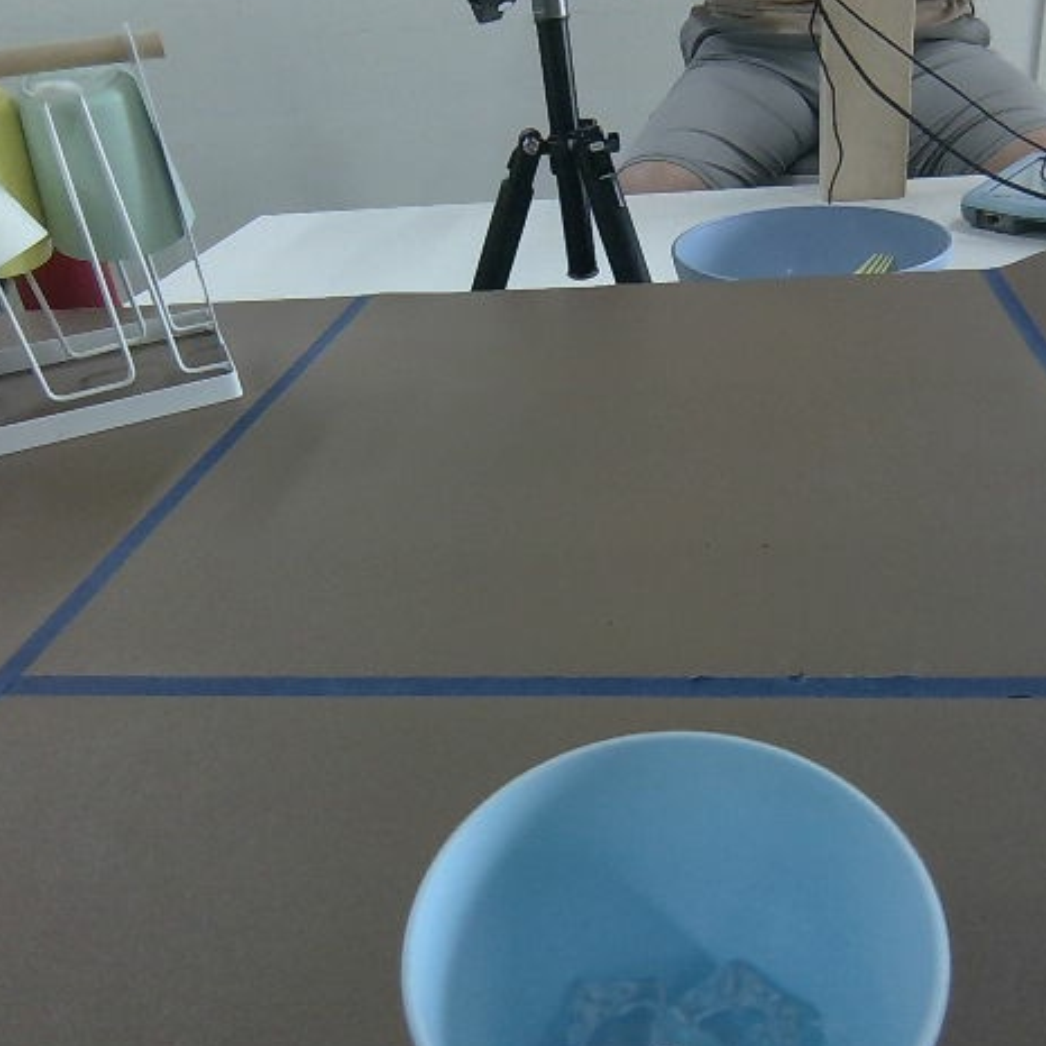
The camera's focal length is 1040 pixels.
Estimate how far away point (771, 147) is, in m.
1.45
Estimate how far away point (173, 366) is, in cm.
58.7
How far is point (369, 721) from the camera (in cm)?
32.3
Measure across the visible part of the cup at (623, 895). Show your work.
Actual size ≈ 7.8 cm
Edges: (416, 895), (937, 895)
Apparent size = 937 − 416 = 521 px
